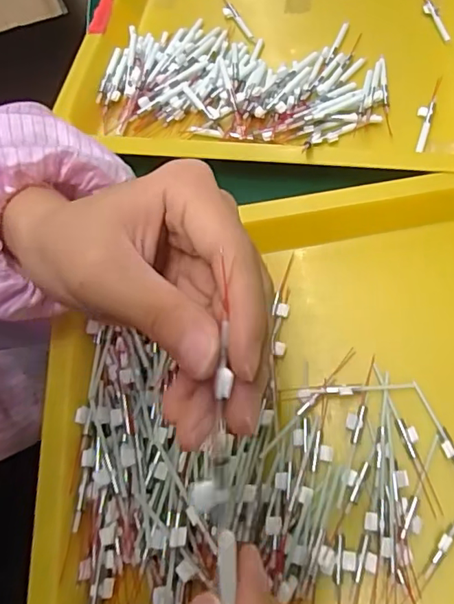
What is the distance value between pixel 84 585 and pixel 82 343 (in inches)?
4.69

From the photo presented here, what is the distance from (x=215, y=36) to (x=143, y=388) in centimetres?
29.0

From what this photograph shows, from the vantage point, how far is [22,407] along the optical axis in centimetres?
37.1

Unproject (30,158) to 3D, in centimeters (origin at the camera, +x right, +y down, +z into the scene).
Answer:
(-8.6, -6.9, 23.9)

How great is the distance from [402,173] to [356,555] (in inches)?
8.62

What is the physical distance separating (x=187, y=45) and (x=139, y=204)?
0.284 m

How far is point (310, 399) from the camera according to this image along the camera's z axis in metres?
0.313

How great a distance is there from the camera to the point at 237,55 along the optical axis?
1.324 ft

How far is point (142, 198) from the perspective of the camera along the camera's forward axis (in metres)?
0.191

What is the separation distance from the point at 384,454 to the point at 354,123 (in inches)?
8.91

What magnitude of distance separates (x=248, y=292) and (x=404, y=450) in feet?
0.592

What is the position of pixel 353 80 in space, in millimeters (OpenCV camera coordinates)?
(103, -181, 374)

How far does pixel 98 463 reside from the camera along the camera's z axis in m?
0.309

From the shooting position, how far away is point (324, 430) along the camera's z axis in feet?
1.026

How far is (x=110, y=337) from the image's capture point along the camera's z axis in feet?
1.110

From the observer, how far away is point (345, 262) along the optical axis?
344 millimetres

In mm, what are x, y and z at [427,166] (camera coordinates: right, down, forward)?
(136, -93, 318)

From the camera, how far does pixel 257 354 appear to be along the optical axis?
16.9 centimetres
